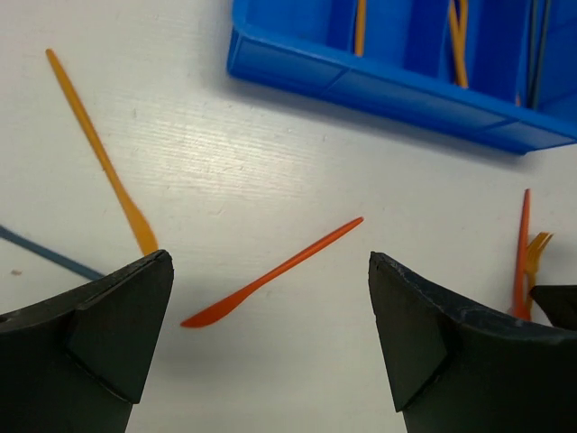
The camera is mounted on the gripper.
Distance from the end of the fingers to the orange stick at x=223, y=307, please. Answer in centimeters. around 17.4 centimeters
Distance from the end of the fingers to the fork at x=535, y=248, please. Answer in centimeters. around 38.1 centimeters
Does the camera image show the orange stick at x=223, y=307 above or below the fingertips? below
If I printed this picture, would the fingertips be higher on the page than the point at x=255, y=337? yes
